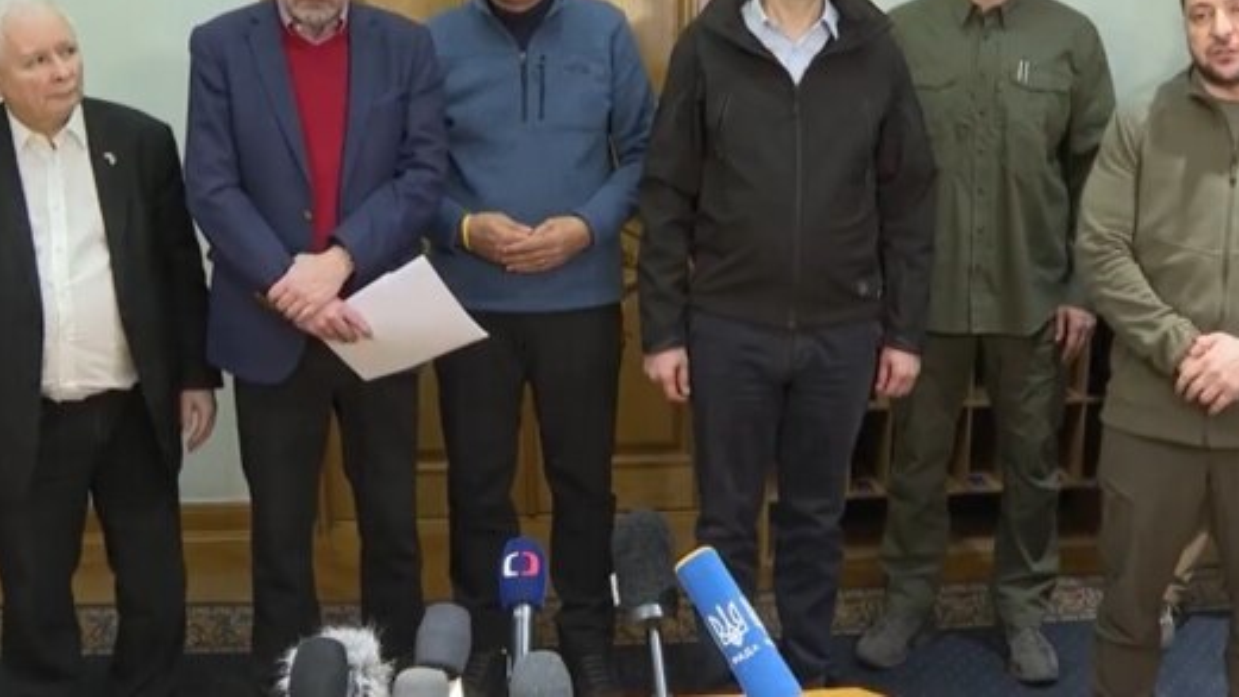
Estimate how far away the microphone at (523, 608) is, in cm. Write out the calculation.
Edge pixels: (517, 535), (517, 662)
Real size across the line of sight ≈ 15.8 cm
Apparent size = 662 - 535 = 127 px
Focal length ≈ 1390 px
Depth = focal length · real size / apparent size = 1390 · 15.8 / 127 = 172.9 cm
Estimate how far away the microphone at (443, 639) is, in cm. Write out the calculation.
Edge pixels: (451, 602), (451, 676)
Real size across the line of sight ≈ 7.8 cm
Apparent size = 676 - 602 = 74 px
Depth = focal length · real size / apparent size = 1390 · 7.8 / 74 = 146.5 cm
